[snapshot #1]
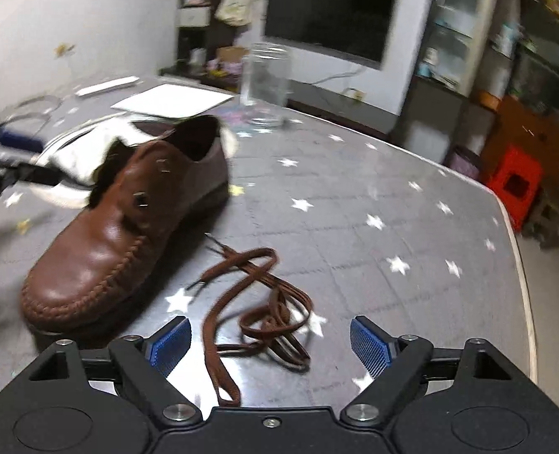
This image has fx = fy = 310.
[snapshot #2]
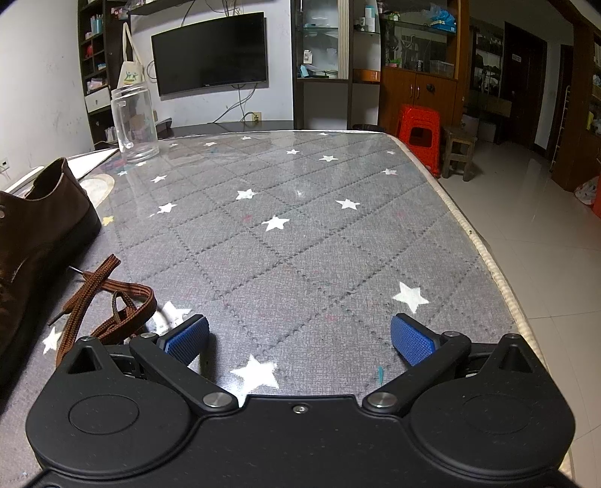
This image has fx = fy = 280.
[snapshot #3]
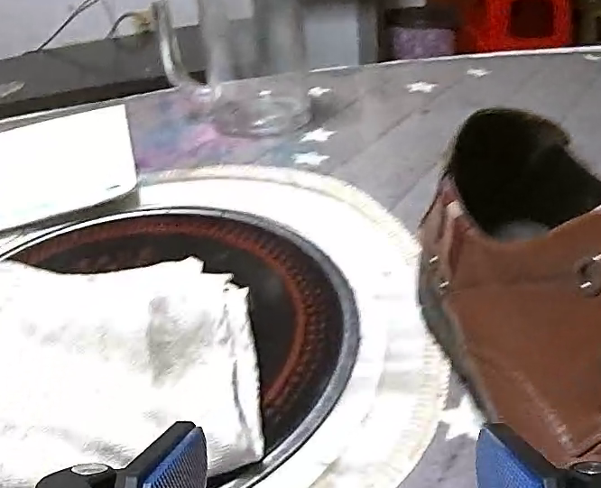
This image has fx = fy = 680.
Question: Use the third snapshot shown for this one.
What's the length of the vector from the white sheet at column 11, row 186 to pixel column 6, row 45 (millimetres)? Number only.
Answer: 2093

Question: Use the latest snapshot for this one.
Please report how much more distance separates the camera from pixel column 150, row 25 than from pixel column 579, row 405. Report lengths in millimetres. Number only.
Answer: 2077

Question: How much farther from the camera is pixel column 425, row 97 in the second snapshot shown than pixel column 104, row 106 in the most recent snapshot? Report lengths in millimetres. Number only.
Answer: 1267

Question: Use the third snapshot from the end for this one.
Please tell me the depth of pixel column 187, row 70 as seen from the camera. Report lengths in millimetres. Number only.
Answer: 2374

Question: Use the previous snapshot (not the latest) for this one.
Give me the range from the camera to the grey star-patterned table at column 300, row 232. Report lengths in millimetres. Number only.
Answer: 226

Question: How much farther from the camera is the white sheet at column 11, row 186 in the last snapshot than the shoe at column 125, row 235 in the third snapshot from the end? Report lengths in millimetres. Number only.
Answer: 245

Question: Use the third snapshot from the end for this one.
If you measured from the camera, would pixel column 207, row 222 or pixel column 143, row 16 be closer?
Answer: pixel column 207, row 222

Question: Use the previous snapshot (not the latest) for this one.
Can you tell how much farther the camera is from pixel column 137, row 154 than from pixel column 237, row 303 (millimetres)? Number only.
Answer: 242

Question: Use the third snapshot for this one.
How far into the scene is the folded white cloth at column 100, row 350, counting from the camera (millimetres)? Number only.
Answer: 277

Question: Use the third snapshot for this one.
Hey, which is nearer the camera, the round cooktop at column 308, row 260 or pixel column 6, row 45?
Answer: round cooktop at column 308, row 260

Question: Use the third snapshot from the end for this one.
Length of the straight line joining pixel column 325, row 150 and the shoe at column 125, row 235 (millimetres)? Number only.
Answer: 353

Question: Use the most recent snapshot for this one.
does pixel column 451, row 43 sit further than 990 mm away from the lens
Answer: Yes

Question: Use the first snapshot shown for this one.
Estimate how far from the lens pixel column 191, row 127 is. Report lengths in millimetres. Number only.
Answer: 294

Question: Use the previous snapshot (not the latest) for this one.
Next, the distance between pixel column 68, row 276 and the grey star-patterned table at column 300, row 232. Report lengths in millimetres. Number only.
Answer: 209

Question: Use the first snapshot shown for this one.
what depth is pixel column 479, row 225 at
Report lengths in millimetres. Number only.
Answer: 389

